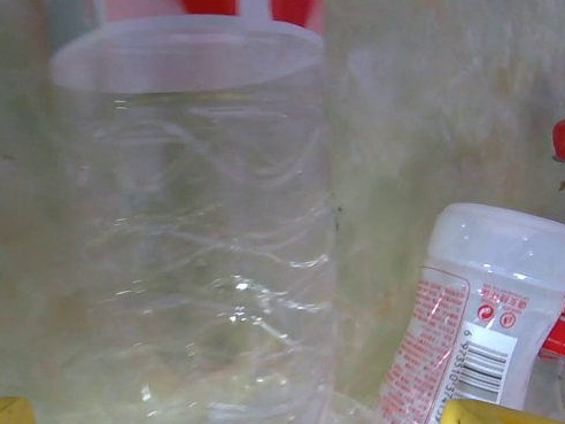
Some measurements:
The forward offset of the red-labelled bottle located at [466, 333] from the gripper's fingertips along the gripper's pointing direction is 0.067 metres.
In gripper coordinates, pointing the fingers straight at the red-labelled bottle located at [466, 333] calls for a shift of 0.088 metres right and 0.038 metres down.
